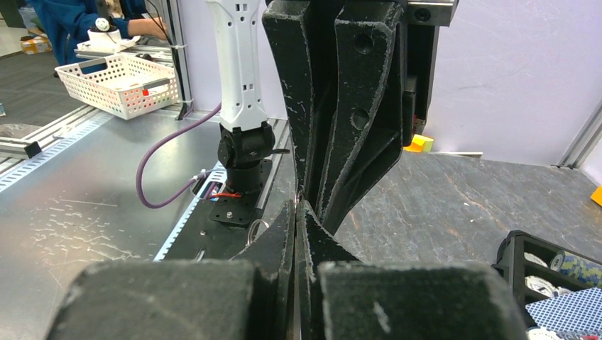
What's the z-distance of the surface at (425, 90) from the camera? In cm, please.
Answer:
15.5
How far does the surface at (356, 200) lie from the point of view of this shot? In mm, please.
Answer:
180
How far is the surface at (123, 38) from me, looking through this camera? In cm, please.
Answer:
128.2
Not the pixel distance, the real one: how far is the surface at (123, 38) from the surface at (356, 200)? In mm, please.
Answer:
1464
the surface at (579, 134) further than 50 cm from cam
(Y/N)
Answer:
Y.
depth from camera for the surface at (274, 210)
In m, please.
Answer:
0.552
